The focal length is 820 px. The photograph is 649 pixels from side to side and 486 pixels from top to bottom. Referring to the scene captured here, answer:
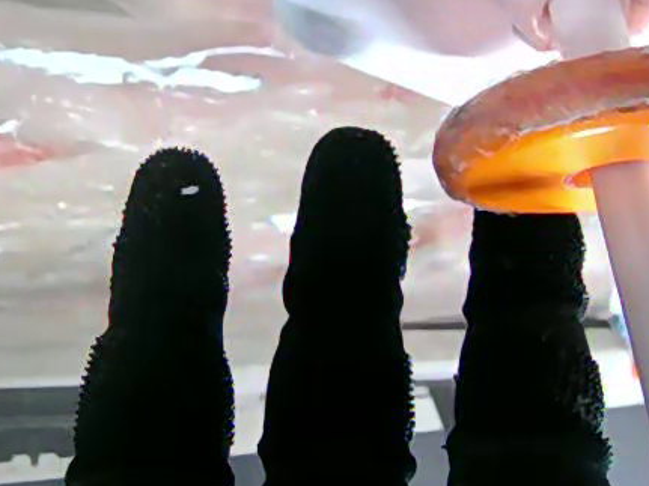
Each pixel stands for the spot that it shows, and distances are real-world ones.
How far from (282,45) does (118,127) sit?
5.2 cm

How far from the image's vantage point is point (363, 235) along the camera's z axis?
0.129 m

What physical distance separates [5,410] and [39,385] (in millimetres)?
28

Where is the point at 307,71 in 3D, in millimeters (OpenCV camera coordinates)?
(-4, -37, 173)

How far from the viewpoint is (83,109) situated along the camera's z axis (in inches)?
6.94

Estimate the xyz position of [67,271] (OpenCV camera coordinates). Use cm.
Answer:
(-10.7, 1.1, 34.3)

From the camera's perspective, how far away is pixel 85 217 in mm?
261

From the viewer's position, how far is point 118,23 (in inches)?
5.50

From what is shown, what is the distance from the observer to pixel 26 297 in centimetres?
38.5

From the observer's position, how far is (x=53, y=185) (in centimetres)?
22.5

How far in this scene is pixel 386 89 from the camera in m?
0.188

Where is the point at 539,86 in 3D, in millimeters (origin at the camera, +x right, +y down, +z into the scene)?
(27, -20, 101)

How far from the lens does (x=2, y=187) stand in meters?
0.222

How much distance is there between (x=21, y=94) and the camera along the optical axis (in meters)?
0.163
